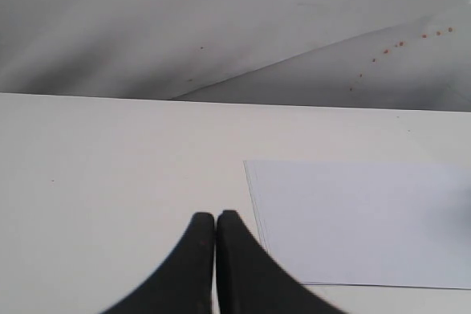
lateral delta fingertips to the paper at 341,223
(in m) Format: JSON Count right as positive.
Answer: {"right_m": 0.141}
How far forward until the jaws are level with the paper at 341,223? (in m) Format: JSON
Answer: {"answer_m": 0.284}
